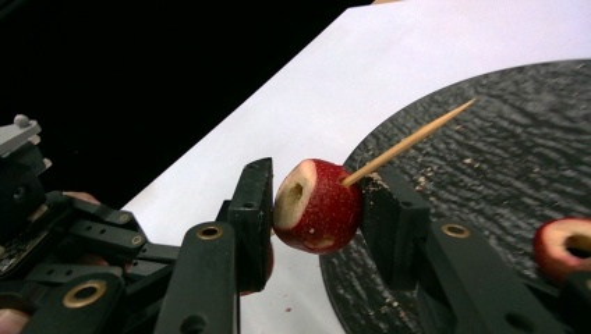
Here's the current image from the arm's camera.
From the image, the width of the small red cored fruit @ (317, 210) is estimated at 0.028 m.
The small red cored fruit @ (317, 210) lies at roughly 0.086 m from the camera.
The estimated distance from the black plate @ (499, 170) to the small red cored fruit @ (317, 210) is 0.141 m.
